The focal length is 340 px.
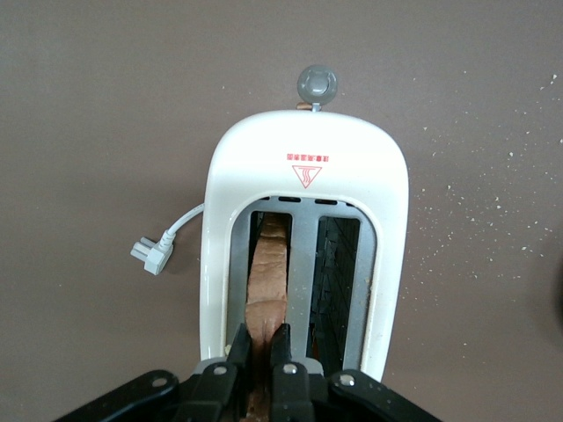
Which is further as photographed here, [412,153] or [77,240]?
[77,240]

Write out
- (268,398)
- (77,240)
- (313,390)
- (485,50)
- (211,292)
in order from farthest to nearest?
(77,240), (485,50), (211,292), (268,398), (313,390)

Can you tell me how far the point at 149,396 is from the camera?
10.2cm

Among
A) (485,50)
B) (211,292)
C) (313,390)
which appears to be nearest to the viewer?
(313,390)

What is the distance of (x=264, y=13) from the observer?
1.080 ft

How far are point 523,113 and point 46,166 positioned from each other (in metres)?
0.50

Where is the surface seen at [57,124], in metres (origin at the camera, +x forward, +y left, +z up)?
(0.354, 0.238, 0.095)

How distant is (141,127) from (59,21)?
0.411 ft

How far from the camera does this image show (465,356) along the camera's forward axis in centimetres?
39.8

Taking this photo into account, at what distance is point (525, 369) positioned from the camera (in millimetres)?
400

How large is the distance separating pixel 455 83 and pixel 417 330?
272 millimetres

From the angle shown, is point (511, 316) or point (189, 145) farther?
point (511, 316)

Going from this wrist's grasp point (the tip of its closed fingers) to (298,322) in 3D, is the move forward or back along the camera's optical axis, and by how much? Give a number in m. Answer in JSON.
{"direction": "forward", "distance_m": 0.058}

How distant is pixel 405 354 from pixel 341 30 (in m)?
0.36

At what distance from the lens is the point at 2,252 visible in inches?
15.13

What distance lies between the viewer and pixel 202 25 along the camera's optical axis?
1.090 feet

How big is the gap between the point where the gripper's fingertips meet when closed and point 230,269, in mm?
61

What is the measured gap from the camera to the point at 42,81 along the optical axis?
346 mm

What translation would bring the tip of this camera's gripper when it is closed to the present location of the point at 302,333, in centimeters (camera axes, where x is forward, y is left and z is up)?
(6.0, -2.2, -1.6)

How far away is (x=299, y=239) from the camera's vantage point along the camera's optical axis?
0.694ft

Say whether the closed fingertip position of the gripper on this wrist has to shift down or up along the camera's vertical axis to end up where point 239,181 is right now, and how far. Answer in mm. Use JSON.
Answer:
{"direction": "up", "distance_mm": 82}

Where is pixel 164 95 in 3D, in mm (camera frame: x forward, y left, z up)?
(346, 123, 122)

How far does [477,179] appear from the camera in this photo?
1.172ft

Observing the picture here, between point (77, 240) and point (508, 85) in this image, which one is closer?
point (508, 85)

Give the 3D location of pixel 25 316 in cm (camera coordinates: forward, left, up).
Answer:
(40.0, 30.7, -12.1)

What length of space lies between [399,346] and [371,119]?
0.26 m

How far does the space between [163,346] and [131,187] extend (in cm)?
19.2
